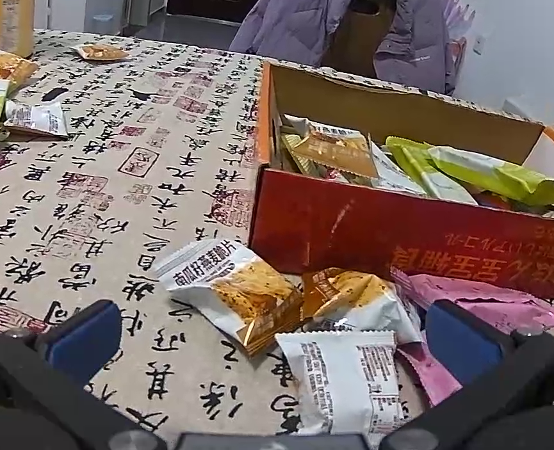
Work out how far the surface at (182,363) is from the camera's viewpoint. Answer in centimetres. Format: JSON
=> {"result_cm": 22.4}
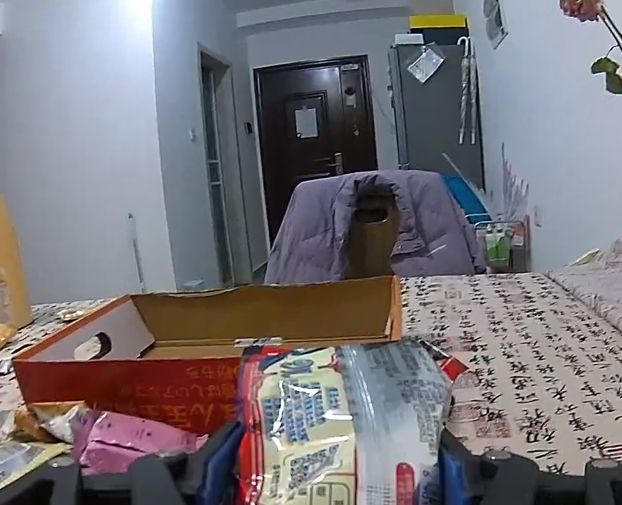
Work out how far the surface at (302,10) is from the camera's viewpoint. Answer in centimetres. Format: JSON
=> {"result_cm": 445.2}
